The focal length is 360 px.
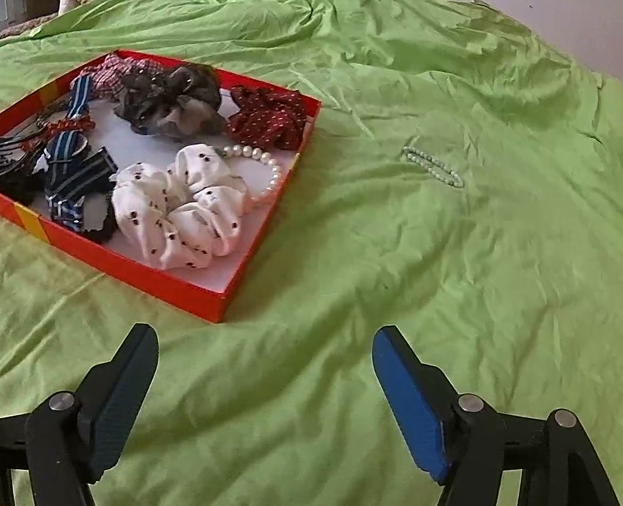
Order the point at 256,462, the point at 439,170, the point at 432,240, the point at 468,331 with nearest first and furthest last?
the point at 256,462 < the point at 468,331 < the point at 432,240 < the point at 439,170

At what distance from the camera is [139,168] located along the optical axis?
0.210 m

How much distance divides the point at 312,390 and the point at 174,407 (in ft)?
0.230

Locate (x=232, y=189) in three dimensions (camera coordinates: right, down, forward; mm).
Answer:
(-50, -40, 218)

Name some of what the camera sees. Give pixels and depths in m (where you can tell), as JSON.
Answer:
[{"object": "white dotted scrunchie", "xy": [179, 212], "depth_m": 0.200}, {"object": "blue striped bow", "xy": [78, 177], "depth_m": 0.201}, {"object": "grey scrunchie", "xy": [170, 103], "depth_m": 0.255}, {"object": "red dotted scrunchie", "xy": [271, 117], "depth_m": 0.299}, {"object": "green bedcover", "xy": [387, 298], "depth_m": 0.230}, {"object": "pearl string", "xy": [256, 165]}]

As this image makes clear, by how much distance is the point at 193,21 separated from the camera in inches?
18.18

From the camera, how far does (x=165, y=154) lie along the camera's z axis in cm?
26.2

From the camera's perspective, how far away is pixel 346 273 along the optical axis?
0.766 ft

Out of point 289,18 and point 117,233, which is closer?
point 117,233

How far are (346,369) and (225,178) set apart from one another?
0.449 ft

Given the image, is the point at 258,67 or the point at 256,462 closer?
the point at 256,462

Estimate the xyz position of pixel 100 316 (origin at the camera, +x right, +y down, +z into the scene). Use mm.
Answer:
(-112, 36, 166)

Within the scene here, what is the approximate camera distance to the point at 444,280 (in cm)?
26.4

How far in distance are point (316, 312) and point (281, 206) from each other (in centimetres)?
9.9

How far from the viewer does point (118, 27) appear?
0.426 meters

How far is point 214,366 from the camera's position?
16.1 centimetres

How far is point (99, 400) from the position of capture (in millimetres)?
68
